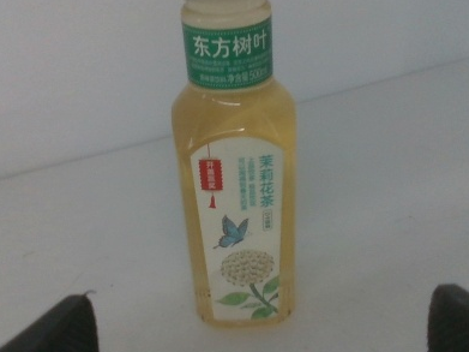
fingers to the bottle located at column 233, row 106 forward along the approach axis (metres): 0.140
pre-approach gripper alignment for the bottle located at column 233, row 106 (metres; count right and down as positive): [-0.008, -0.021]
